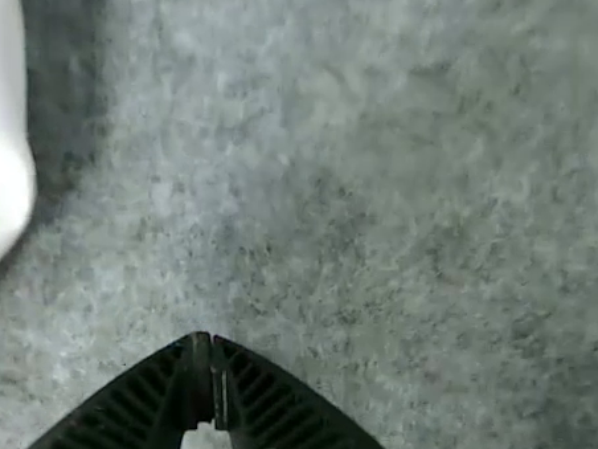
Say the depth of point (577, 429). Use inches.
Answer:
5.7 in
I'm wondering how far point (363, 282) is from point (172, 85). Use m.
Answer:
0.060 m
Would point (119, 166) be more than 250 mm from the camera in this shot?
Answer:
no
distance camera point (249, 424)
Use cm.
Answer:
9.9 cm
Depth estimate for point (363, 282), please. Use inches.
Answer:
5.4 in
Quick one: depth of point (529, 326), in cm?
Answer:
14.0 cm
